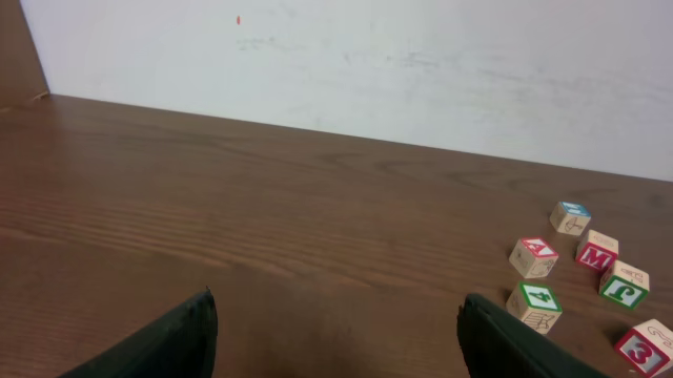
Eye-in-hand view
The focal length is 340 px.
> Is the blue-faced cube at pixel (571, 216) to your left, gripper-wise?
no
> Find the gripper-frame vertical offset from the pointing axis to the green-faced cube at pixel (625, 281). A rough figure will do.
down 0.15 m
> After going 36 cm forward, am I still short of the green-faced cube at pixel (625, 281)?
no
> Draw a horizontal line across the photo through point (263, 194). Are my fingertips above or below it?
below
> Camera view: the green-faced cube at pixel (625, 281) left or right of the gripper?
right
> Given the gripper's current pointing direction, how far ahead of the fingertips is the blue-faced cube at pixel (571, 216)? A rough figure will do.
approx. 0.29 m
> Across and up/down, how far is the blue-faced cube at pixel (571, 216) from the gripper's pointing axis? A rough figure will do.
right 0.29 m, then down 0.14 m
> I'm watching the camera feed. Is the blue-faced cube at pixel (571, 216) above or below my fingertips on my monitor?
above
